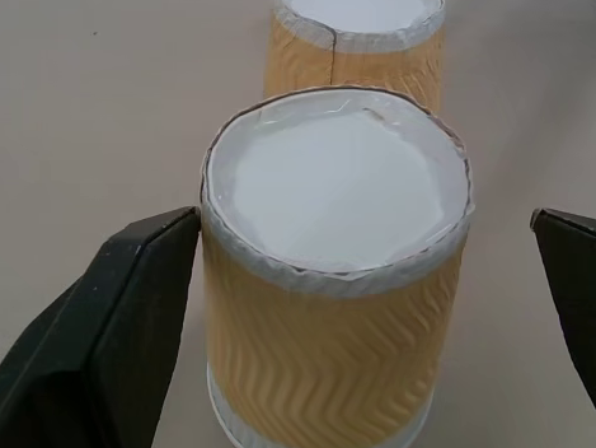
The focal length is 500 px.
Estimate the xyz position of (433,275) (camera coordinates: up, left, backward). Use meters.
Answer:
(-0.008, -0.022, -0.081)

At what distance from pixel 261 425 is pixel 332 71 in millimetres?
89

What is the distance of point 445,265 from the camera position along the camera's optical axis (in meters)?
0.082

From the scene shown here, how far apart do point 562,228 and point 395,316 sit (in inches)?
1.46

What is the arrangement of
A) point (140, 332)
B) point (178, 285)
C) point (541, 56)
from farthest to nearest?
point (541, 56) → point (178, 285) → point (140, 332)

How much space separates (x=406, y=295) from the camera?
0.081 metres

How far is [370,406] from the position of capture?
9.9 centimetres

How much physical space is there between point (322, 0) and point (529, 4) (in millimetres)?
234

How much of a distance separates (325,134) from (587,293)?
0.055 metres

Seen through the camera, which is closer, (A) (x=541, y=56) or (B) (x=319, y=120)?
(B) (x=319, y=120)

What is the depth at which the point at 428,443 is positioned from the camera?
4.90 inches

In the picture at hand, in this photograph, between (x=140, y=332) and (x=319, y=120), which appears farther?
(x=319, y=120)

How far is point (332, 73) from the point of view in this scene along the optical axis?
13.4 centimetres

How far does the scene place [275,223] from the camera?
0.081 meters

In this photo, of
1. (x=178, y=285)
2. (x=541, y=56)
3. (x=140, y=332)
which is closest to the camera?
(x=140, y=332)

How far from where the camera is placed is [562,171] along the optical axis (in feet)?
0.662

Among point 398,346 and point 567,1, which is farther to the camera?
point 567,1

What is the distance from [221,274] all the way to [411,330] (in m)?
0.034

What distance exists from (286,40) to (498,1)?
230 mm

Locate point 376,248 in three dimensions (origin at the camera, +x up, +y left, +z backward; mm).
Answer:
(-4, -12, -78)

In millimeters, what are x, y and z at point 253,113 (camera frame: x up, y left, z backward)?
(23, 9, -102)

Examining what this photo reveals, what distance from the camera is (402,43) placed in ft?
0.420

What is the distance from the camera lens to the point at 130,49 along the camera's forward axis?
256mm
